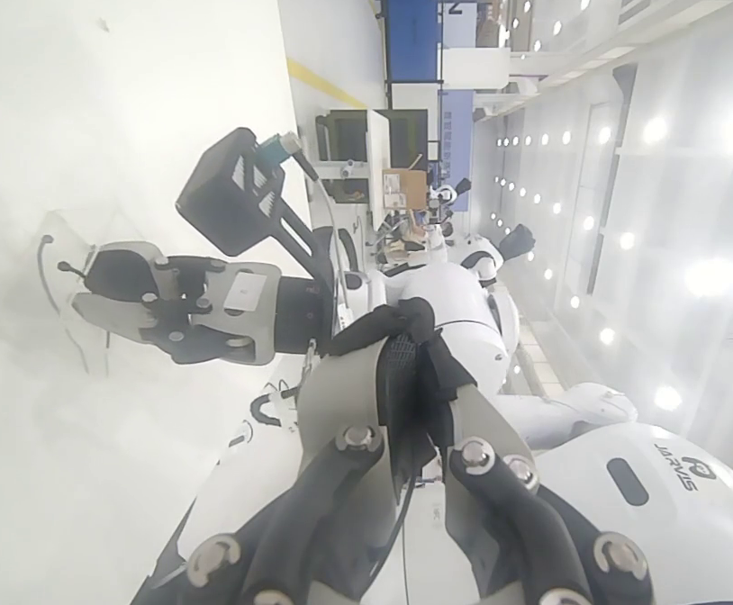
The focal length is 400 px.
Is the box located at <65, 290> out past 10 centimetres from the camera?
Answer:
Yes
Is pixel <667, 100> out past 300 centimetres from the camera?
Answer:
Yes
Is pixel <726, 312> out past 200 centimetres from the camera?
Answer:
Yes
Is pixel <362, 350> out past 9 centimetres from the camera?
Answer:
Yes
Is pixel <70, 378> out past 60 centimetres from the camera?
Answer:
No
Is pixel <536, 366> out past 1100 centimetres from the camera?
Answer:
No
